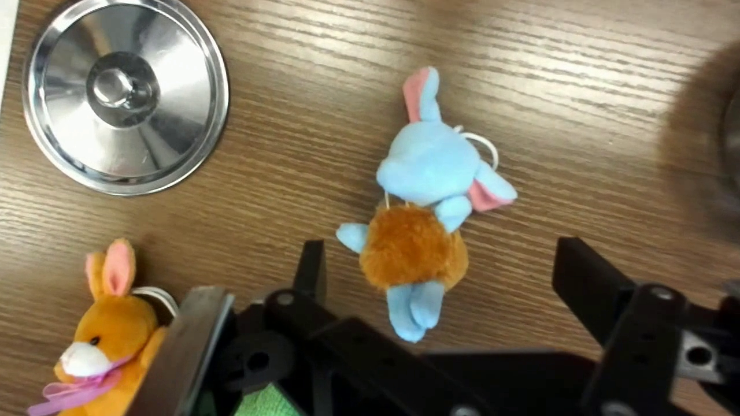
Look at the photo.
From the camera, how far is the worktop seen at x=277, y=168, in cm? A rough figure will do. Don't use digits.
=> twenty centimetres
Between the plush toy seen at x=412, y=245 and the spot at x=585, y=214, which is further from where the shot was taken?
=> the spot at x=585, y=214
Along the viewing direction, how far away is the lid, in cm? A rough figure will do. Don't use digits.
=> twenty centimetres
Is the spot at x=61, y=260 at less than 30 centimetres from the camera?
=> yes
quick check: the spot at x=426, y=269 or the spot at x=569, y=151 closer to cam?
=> the spot at x=426, y=269
